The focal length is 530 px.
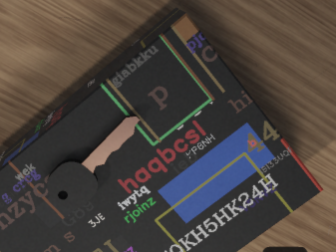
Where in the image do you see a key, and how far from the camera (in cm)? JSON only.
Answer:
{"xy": [83, 172], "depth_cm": 21.0}

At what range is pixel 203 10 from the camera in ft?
0.759

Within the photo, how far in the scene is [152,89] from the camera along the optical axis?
0.208 meters

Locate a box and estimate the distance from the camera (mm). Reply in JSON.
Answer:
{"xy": [142, 204], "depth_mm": 222}

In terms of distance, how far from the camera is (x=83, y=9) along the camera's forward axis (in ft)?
0.737

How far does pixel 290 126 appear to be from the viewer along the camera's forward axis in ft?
0.825

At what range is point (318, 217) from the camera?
267 mm
